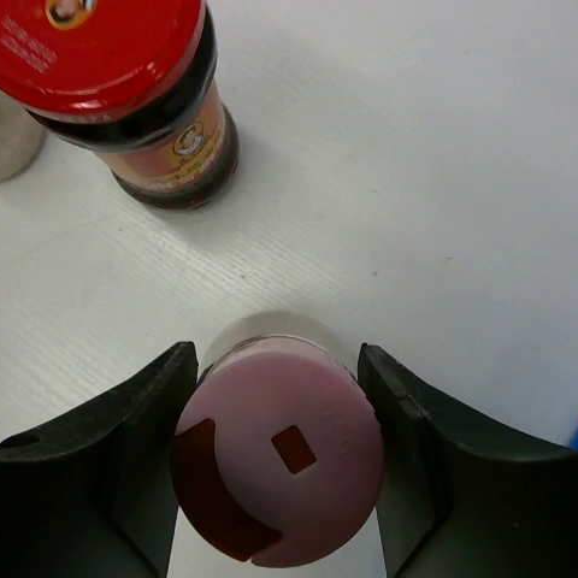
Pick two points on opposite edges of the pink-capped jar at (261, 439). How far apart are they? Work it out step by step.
Physical size ≈ 4.4 cm
Edge pixels: (176, 439), (381, 439)
Apparent size = 381 − 176 = 205 px
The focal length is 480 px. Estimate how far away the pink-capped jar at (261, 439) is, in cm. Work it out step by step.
Distance = focal length × physical size / apparent size = 480 × 4.4 / 205 = 10.3 cm
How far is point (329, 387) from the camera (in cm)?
10.0
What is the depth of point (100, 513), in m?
0.072
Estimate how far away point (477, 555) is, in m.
0.063
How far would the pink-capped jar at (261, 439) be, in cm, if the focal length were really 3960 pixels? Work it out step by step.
Distance = focal length × physical size / apparent size = 3960 × 4.4 / 205 = 85.0 cm
